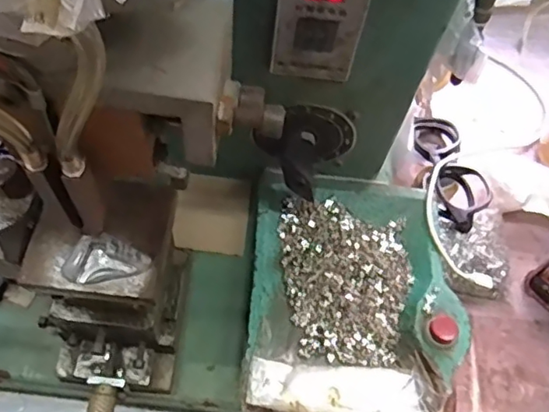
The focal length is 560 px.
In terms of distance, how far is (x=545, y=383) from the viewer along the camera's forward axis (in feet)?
1.611

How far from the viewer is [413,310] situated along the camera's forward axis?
43.9 centimetres

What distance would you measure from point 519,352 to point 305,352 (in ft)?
0.668

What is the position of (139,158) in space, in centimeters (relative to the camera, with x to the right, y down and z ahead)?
(-5.7, -2.0, 23.2)

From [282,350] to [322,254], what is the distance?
83mm

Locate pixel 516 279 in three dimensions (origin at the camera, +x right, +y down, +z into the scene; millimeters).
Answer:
(221, 66, 528)

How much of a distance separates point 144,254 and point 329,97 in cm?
17.1

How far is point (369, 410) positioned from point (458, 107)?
13.84 inches

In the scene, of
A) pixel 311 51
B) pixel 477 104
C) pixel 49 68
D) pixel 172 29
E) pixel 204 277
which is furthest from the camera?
pixel 477 104

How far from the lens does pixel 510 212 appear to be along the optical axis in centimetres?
55.7

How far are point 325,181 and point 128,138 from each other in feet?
0.896

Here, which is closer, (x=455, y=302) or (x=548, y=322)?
(x=455, y=302)

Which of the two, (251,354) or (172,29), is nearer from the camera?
(172,29)

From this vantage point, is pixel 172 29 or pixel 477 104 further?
pixel 477 104

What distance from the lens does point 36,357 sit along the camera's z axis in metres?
0.421

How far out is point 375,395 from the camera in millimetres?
405

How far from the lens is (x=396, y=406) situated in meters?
0.403

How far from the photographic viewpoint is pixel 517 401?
47.9 cm

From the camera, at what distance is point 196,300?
45.3cm

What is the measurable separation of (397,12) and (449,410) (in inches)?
10.73

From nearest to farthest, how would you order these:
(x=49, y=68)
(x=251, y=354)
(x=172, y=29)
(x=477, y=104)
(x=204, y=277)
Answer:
1. (x=49, y=68)
2. (x=172, y=29)
3. (x=251, y=354)
4. (x=204, y=277)
5. (x=477, y=104)

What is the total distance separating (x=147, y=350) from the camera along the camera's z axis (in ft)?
1.305

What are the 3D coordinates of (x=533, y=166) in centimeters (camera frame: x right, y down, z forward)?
(25.7, -4.0, 57.0)
